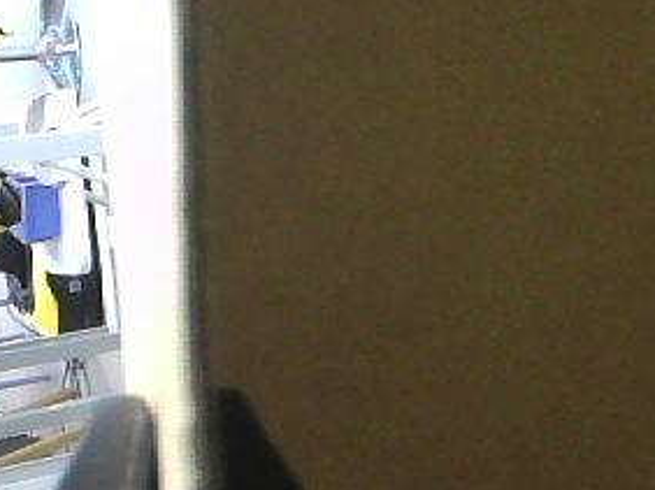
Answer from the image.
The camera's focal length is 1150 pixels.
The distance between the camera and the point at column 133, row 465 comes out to 99 millimetres.
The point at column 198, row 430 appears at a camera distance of 106 millimetres.
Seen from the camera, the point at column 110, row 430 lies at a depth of 105 millimetres.
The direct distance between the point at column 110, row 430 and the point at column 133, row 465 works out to 7 millimetres.
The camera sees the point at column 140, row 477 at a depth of 98 millimetres.
